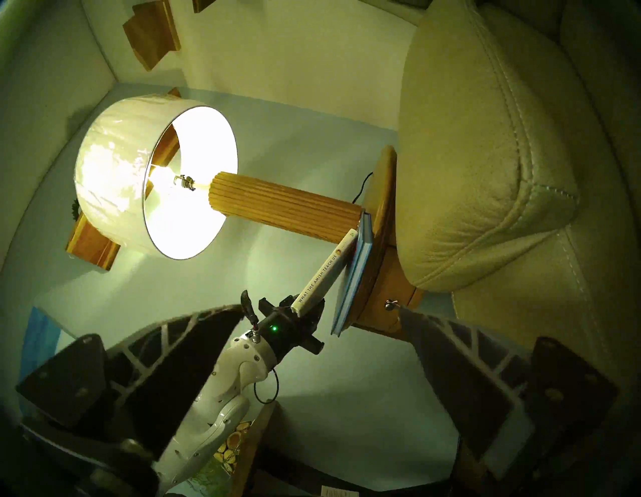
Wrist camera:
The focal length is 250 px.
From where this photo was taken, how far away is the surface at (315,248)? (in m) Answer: 1.018 meters
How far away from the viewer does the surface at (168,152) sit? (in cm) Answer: 116.4 centimeters
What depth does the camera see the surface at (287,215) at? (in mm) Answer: 636 millimeters
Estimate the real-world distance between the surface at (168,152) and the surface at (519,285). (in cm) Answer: 144.5 centimeters
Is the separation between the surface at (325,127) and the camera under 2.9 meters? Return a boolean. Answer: true
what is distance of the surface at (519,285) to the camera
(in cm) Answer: 14.2 centimeters
